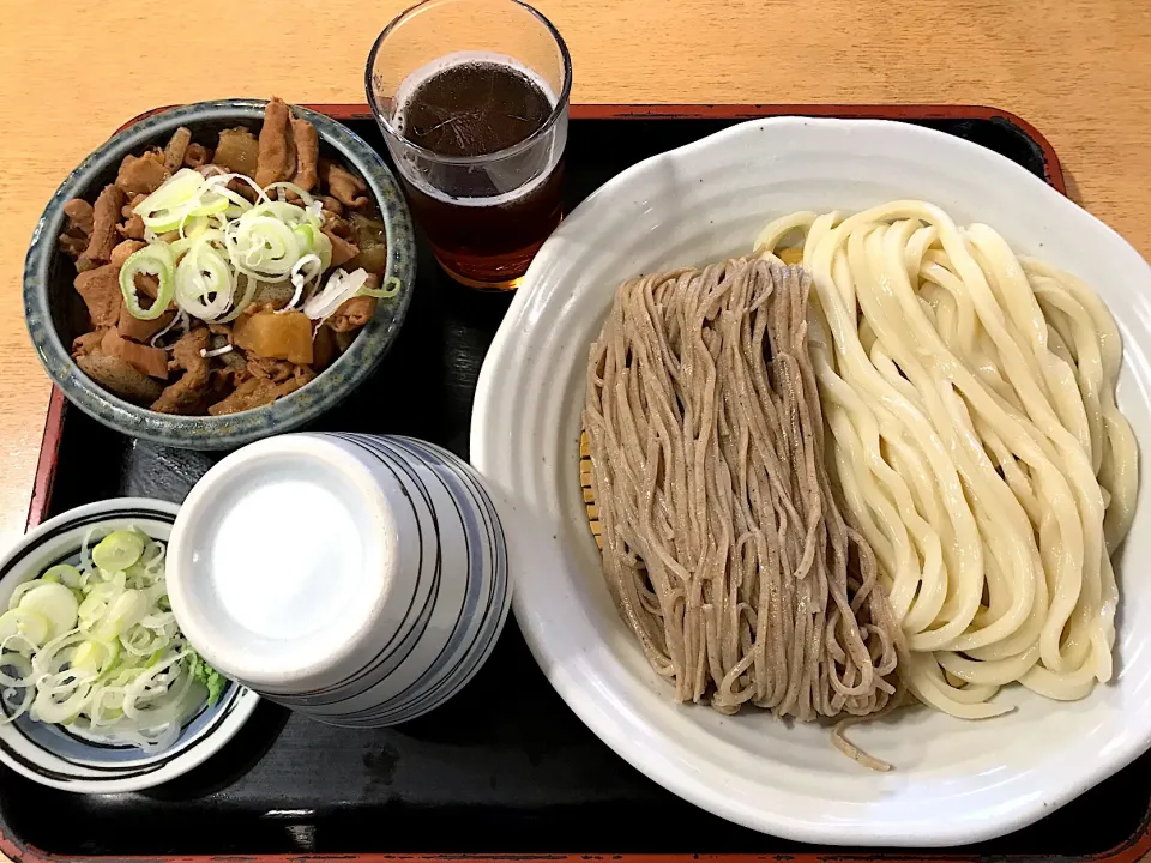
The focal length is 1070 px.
what depth is the simmered offal stew at
Measure in inches.

13.8

how far away is the sliced green onion garnish located at (x=149, y=266) from the camera in this shot
Measure in inches.

13.8

If I'm looking through this camera, how far away is the dark blue rimmed bowl located at (x=67, y=308) (inches)?

14.3

The udon noodle located at (x=972, y=446) — depth (inches)?

13.8

Distance of the udon noodle located at (x=972, y=446) relative to the dark blue rimmed bowl located at (x=67, y=308) (inches)?

12.1

